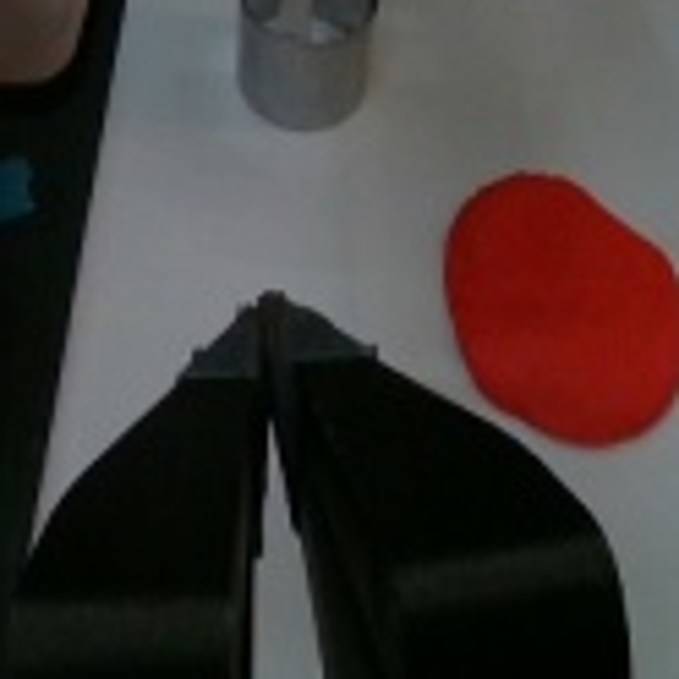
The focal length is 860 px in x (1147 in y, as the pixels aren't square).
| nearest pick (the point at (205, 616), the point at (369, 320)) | the point at (205, 616) |
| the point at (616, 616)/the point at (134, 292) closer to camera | the point at (616, 616) |
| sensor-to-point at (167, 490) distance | 8.7 cm |
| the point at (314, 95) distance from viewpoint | 32.3 cm |
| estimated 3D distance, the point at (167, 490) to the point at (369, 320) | 20.7 cm |
